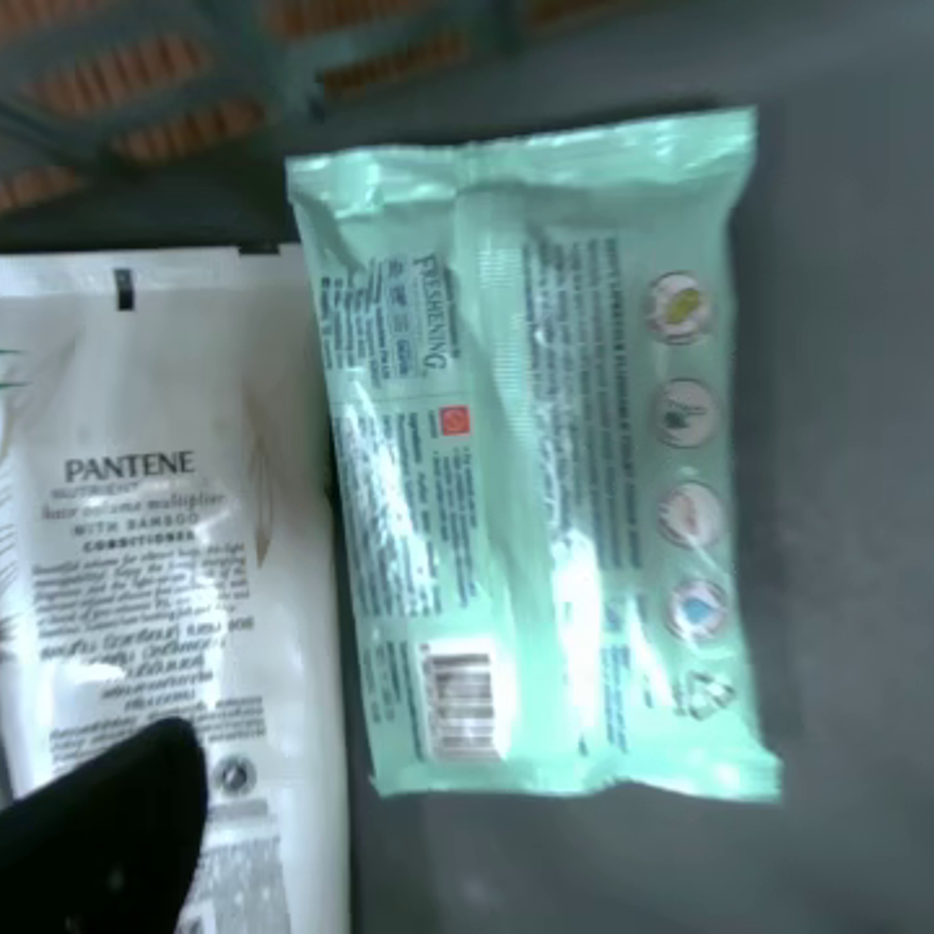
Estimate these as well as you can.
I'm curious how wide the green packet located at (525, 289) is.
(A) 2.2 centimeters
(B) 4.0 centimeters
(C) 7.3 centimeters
(C)
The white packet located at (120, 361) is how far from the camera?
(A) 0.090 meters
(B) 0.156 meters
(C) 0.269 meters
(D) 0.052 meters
(B)
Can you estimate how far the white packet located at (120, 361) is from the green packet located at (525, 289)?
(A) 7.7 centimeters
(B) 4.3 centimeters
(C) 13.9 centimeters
(A)
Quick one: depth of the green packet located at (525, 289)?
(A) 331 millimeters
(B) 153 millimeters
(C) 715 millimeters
(B)
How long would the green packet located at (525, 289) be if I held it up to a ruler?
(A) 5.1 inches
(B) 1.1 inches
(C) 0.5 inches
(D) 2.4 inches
(A)
